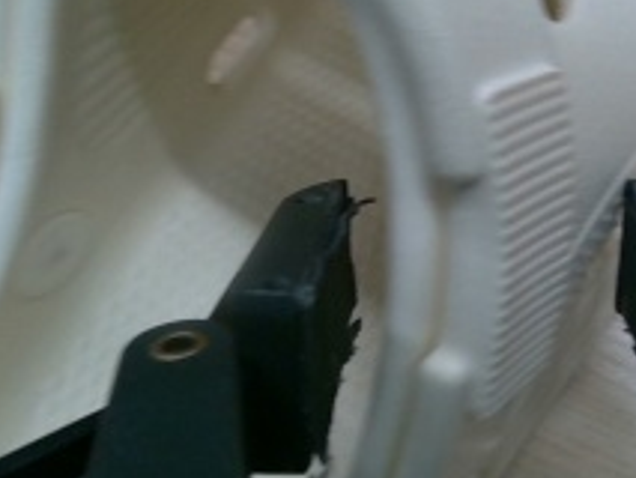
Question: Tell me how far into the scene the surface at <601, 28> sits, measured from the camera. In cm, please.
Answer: Looks like 8.0 centimeters.

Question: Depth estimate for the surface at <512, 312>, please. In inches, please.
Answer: About 3.0 inches.

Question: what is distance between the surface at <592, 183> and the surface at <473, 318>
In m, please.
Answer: Roughly 0.025 meters in a straight line.

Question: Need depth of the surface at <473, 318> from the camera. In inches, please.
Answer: It's 3.1 inches away.

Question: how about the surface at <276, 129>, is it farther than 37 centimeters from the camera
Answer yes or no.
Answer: No.

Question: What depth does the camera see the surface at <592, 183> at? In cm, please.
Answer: The surface at <592, 183> sits about 8.3 centimeters away.

